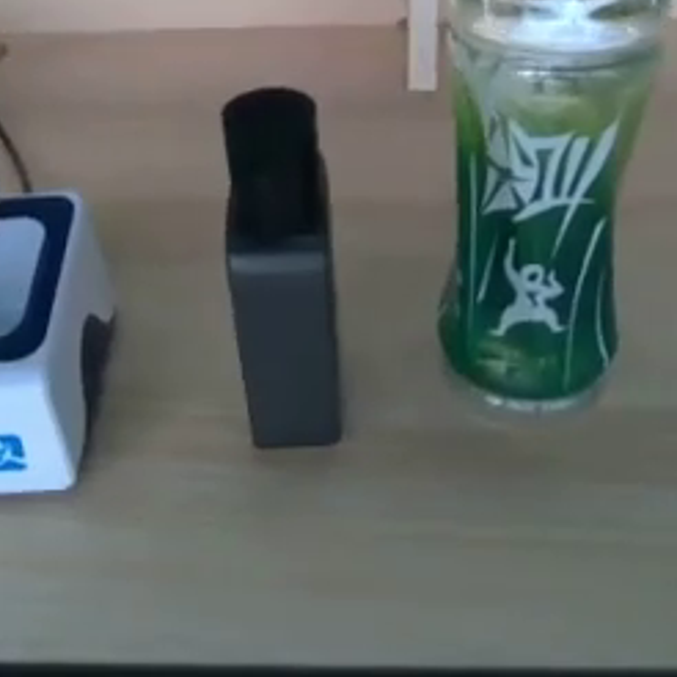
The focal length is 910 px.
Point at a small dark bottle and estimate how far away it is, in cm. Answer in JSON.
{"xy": [276, 205], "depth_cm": 29.7}
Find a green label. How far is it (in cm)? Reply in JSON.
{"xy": [546, 133], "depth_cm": 28.4}
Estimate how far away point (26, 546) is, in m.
0.334
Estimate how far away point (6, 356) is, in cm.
32.8
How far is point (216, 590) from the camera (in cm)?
31.4
